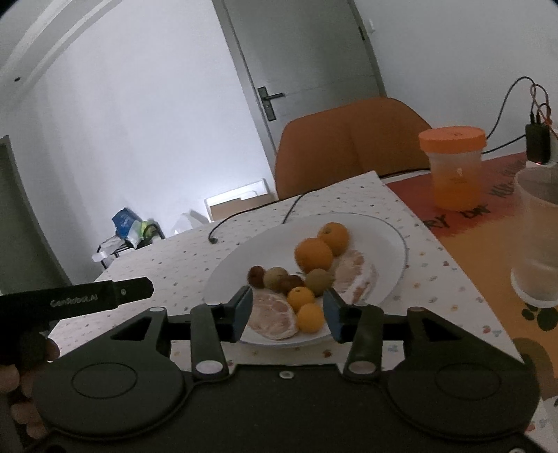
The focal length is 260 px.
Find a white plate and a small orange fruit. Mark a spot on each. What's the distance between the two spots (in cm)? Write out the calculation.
White plate: at (375, 238), depth ≈ 26.5 cm
Small orange fruit: at (313, 253), depth ≈ 26.1 cm
Gap in the image plane ≈ 6.9 cm
Depth gap = 26.5 − 26.1 = 0.4 cm
Straight-line distance = √(gap in the image plane² + depth gap²) = √(6.9² + 0.4²) = 6.9 cm
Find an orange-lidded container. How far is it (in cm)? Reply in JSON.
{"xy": [454, 150], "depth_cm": 26.0}
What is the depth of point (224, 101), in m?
1.506
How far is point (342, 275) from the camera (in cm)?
23.9
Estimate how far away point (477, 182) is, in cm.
27.8
